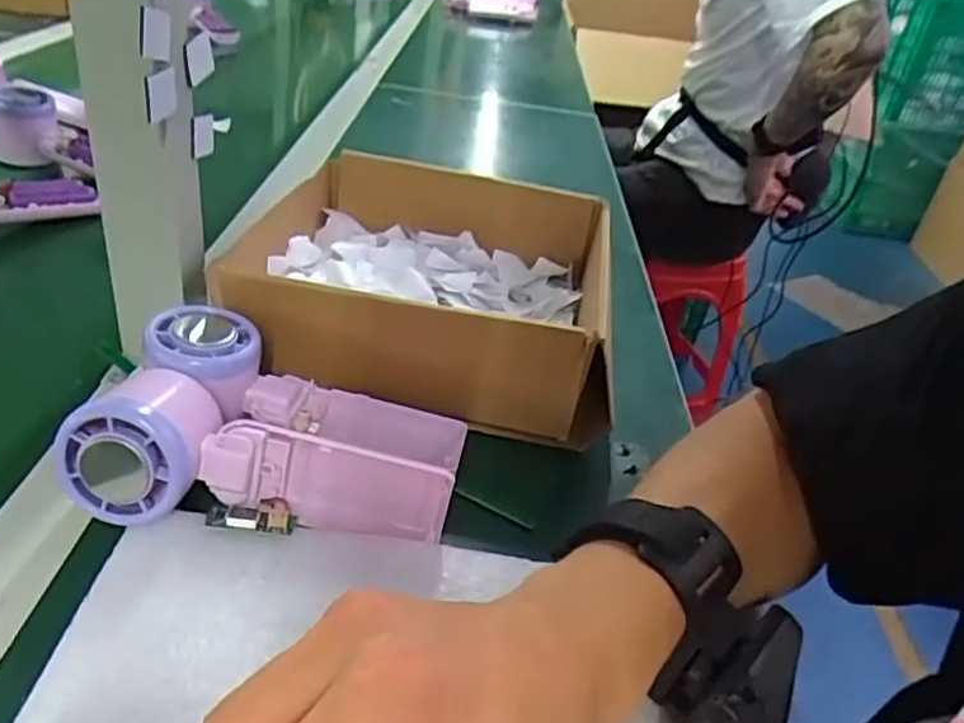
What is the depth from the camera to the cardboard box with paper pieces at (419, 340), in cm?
49.7
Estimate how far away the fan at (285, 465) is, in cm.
33.9
